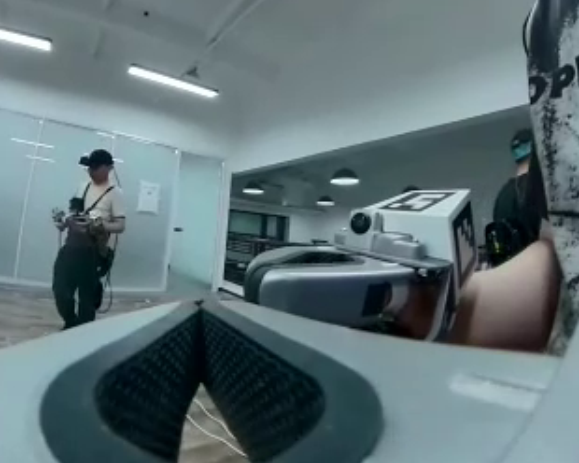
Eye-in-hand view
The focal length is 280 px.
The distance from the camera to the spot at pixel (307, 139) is 4.09 m.
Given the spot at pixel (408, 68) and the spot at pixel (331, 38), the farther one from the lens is the spot at pixel (331, 38).
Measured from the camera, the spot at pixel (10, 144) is 2.46 m away.
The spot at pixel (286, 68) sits 4.20 m from the camera.
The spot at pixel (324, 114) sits 3.87 m from the camera.
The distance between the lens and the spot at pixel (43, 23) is 2.15 m.
